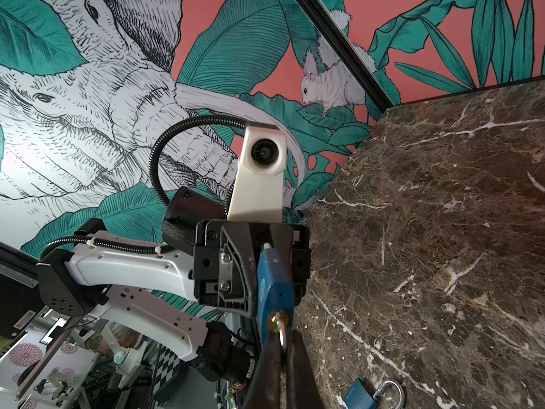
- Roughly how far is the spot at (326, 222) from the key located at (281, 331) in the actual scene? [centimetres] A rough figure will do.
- Between the spot at (326, 222) and the key located at (281, 331), the distance is 56 centimetres.
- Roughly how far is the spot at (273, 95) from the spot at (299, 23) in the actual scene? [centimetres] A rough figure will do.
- Between the spot at (273, 95) and the spot at (299, 23), the distance is 20 centimetres.
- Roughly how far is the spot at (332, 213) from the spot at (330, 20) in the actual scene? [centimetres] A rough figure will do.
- Between the spot at (332, 213) and the spot at (330, 20), the distance is 52 centimetres.
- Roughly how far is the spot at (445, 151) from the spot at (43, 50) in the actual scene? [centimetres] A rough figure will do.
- Between the spot at (445, 151) and the spot at (43, 50), the distance is 91 centimetres.
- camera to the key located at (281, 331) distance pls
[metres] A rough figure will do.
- The key located at (281, 331) lies at roughly 0.08 metres from the camera.
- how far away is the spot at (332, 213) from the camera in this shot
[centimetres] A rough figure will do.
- The range from the camera to the spot at (332, 213) is 63 centimetres.
